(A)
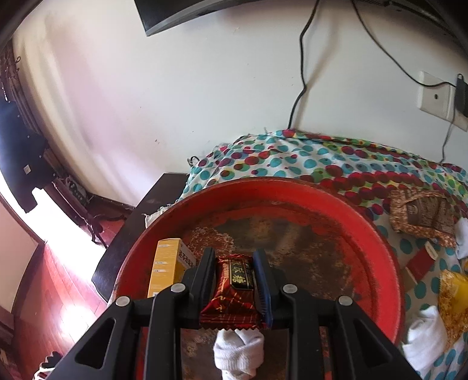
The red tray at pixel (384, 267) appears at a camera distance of 132 millimetres.
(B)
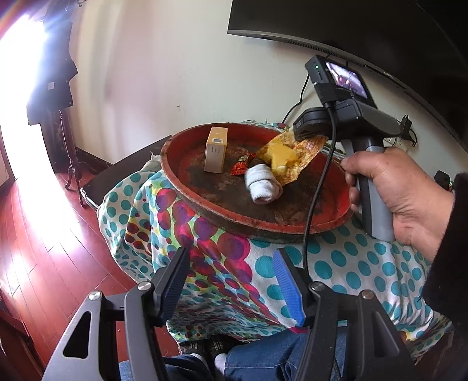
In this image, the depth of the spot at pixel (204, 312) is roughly 358 millimetres.
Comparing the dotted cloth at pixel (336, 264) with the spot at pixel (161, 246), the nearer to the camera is the dotted cloth at pixel (336, 264).
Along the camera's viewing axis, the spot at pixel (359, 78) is 143 millimetres out.
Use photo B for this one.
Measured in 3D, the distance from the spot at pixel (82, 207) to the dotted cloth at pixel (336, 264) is 1362 millimetres.
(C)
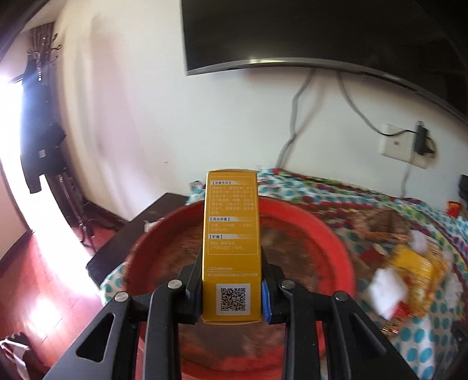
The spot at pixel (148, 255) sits 261 millimetres from the camera.
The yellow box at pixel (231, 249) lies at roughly 88 millimetres from the camera.
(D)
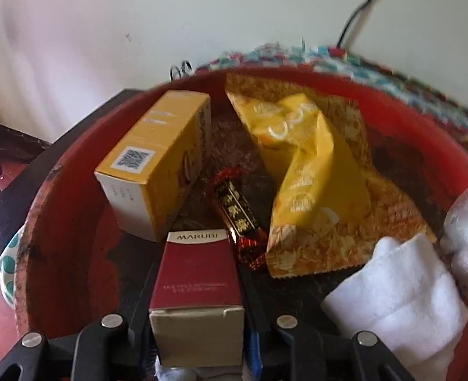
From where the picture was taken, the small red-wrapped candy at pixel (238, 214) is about 143 millimetres away.
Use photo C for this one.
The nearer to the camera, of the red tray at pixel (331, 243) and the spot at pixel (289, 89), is the red tray at pixel (331, 243).
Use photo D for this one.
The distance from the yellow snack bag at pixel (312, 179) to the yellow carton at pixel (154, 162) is 75 millimetres.
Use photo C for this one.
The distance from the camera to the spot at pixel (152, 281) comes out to 237 millimetres.
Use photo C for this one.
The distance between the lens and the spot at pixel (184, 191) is 737 millimetres.
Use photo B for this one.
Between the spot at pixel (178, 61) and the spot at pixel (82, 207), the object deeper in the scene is the spot at pixel (82, 207).
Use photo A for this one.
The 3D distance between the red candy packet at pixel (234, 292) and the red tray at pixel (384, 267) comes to 171 millimetres.
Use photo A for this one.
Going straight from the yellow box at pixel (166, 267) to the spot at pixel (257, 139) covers 333 millimetres.
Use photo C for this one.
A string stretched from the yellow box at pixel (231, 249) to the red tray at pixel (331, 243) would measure 225 millimetres.
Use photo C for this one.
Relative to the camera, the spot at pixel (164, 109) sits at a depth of 559 millimetres.
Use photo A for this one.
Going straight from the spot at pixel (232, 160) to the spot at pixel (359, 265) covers 289 millimetres.
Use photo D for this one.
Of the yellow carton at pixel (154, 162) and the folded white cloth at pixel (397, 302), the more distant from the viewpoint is the yellow carton.
